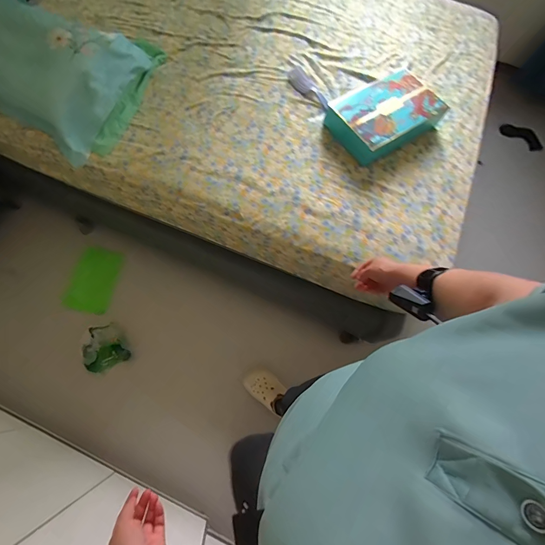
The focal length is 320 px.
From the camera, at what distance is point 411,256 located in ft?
3.410

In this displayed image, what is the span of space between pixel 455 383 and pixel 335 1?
1730mm

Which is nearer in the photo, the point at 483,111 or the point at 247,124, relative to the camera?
the point at 247,124

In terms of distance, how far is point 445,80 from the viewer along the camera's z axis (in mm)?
1296

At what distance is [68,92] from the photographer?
3.252 feet

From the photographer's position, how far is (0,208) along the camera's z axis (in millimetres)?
1230

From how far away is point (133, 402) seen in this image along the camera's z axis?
1.271 metres

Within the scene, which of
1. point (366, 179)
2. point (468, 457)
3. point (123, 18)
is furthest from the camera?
point (123, 18)

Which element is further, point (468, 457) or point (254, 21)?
point (254, 21)

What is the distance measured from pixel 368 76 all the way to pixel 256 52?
0.447 metres

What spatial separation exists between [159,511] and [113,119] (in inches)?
44.09

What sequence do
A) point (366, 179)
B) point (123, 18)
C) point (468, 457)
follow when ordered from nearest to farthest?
1. point (468, 457)
2. point (366, 179)
3. point (123, 18)

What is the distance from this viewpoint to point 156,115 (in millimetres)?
1104

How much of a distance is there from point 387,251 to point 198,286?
0.790 metres

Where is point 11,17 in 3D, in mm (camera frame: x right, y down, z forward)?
(-856, -830, 934)

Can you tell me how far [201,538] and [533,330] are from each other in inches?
46.74

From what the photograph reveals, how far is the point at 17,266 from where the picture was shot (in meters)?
1.207

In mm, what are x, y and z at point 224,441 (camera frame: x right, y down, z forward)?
(-209, 685, 1322)

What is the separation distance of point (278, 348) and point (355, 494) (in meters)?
1.267

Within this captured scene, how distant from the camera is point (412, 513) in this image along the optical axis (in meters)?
0.190

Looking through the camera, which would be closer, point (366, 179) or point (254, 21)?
point (366, 179)

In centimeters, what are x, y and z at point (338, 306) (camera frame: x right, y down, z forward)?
(24.2, 13.1, 130.0)

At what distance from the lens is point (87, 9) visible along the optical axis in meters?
1.230
